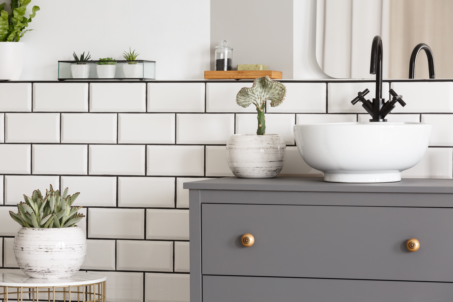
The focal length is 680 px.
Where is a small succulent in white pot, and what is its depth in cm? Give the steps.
Location: (260, 144)
Edges: (252, 178), (266, 75)
Size in pixels = √((266 − 252)² + (178 − 75)²) = 104 px
Physical size ≈ 32.4 cm
Distance = focal length × physical size / size in pixels = 680 × 32.4 / 104 = 211.8 cm
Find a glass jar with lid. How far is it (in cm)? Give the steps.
Location: (224, 56)
Edges: (224, 40), (224, 69)
Size in pixels = 69 − 40 = 29 px
Physical size ≈ 10.2 cm
Distance = focal length × physical size / size in pixels = 680 × 10.2 / 29 = 239.2 cm
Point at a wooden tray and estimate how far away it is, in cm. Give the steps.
Location: (242, 74)
Edges: (204, 74), (281, 74)
Size in pixels = 281 − 204 = 77 px
Physical size ≈ 25.9 cm
Distance = focal length × physical size / size in pixels = 680 × 25.9 / 77 = 228.7 cm
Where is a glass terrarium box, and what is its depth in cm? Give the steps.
Location: (107, 69)
Edges: (58, 69), (155, 69)
Size in pixels = 155 − 58 = 97 px
Physical size ≈ 33.4 cm
Distance = focal length × physical size / size in pixels = 680 × 33.4 / 97 = 234.1 cm
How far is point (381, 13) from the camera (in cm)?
224.9
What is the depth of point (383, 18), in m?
2.249
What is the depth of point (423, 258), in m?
1.826
